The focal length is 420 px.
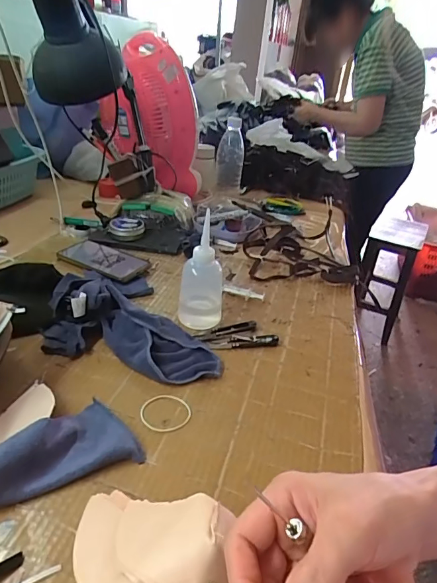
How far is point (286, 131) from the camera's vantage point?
1.392m

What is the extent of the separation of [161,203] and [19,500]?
0.648 metres

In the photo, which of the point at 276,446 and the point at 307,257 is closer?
the point at 276,446

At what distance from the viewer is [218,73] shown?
209.4cm

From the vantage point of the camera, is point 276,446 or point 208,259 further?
point 208,259

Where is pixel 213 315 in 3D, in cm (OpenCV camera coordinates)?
(-0.8, 3.6, 64.1)

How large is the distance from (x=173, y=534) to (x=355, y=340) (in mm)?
411

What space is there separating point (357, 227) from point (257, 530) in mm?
1623

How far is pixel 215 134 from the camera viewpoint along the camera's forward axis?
4.113 ft

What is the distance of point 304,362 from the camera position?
0.571 meters

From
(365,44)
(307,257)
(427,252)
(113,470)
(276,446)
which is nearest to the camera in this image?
(113,470)

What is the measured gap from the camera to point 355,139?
5.437 feet

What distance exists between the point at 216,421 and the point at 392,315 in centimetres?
178.2

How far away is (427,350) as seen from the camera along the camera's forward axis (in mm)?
2085

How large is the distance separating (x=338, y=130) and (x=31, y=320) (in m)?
1.528

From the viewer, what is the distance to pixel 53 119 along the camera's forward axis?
102.4 cm

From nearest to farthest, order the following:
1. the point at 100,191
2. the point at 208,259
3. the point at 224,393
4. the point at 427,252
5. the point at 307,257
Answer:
the point at 224,393 → the point at 208,259 → the point at 307,257 → the point at 100,191 → the point at 427,252

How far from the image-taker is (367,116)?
64.73 inches

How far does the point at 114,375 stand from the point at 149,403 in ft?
0.208

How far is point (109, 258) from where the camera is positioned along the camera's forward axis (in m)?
0.757

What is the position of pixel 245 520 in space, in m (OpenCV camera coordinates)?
(0.015, 0.125, 0.228)

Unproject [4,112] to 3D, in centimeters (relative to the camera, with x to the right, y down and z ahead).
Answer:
(-44.8, -37.6, 87.9)

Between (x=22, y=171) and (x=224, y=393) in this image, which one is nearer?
(x=224, y=393)
